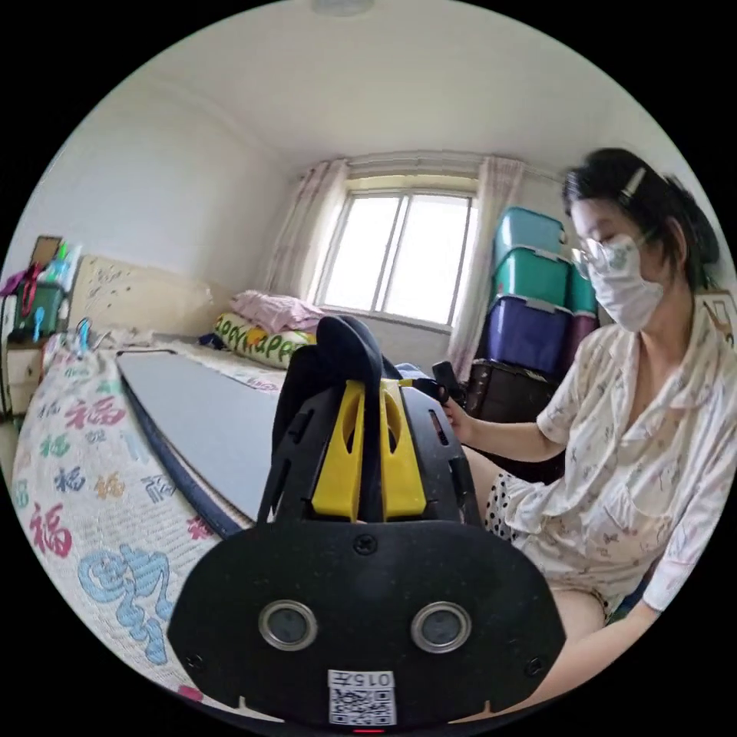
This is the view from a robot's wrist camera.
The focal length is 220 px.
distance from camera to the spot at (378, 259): 1.94 meters
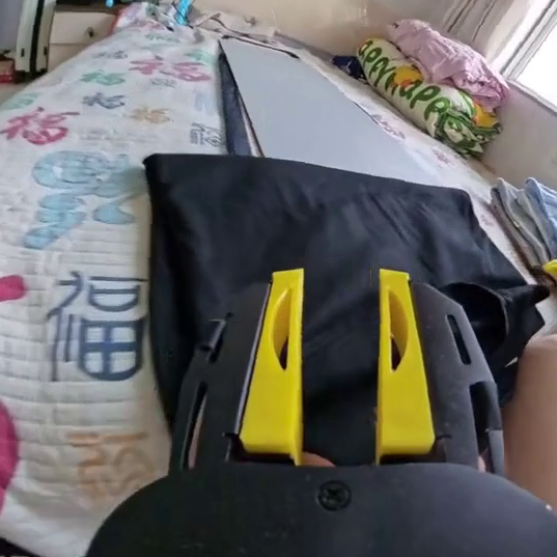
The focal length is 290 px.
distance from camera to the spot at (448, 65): 1.02 meters
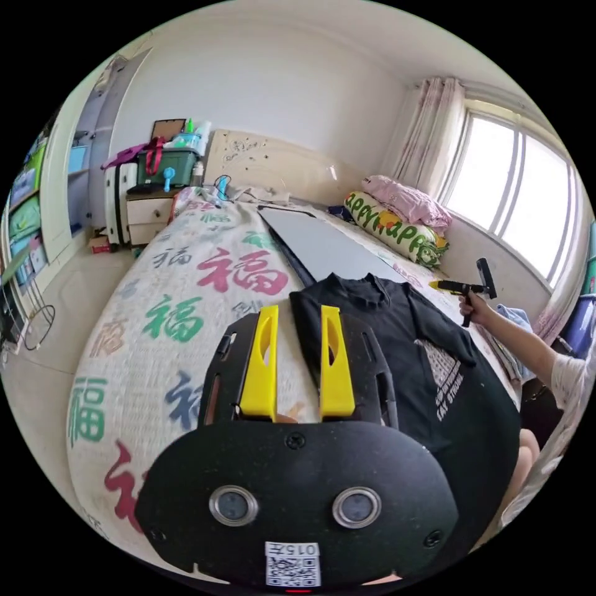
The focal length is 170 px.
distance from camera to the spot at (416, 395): 0.21 meters
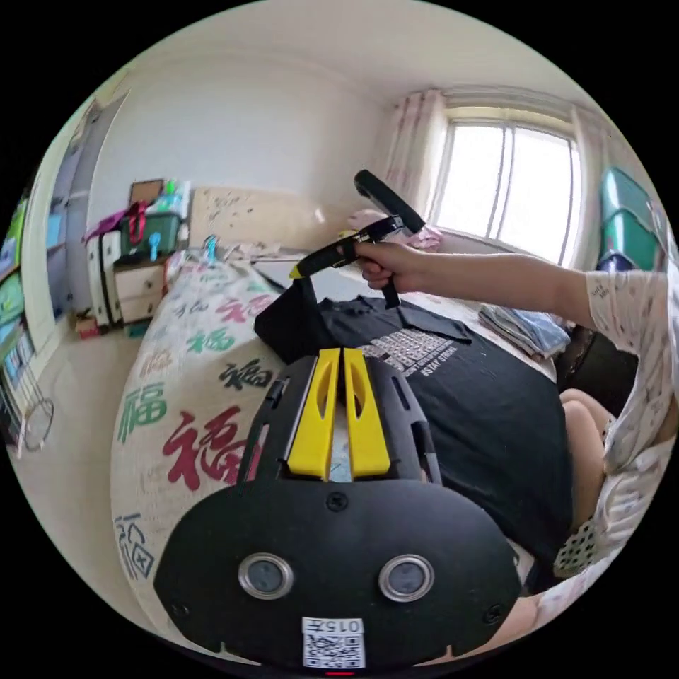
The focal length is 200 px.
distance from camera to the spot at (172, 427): 0.18 meters
